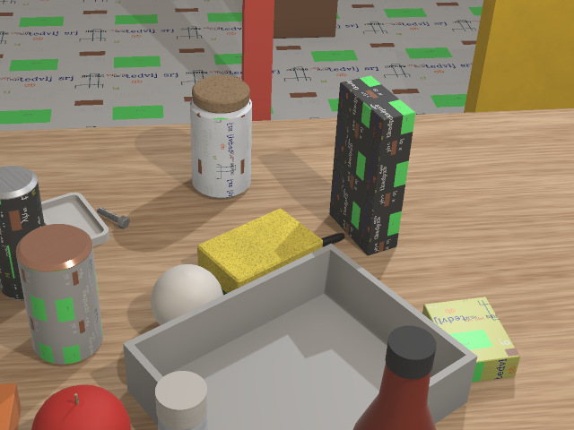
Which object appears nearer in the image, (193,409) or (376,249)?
(193,409)

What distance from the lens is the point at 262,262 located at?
920mm

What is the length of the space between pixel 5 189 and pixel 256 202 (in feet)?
1.05

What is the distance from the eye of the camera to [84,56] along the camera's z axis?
3.07 m

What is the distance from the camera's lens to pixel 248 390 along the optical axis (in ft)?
2.71

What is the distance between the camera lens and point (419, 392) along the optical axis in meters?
0.57

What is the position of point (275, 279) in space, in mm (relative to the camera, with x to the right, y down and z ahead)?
(-11, 63, 872)

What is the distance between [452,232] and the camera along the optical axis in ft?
3.39

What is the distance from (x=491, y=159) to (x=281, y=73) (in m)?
1.93

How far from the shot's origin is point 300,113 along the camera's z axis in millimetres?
2822

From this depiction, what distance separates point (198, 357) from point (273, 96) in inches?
83.12

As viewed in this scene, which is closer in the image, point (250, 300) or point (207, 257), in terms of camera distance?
point (250, 300)

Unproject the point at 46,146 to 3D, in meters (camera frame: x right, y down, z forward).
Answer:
(-0.306, -0.087, 1.147)

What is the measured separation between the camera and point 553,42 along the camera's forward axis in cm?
202.2

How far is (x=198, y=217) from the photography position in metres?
1.04

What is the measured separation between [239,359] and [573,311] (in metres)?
0.35

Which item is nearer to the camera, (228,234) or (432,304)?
(432,304)
